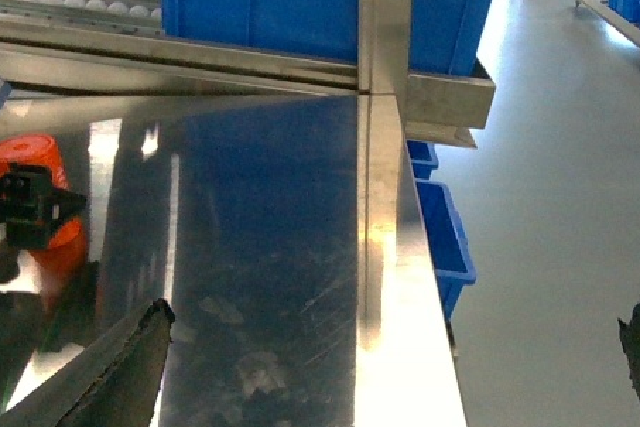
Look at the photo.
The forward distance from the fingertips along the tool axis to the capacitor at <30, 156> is 0.293 meters.
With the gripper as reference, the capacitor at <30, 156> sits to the left.
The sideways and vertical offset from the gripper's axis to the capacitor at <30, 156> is 0.245 meters to the left and 0.118 meters down.
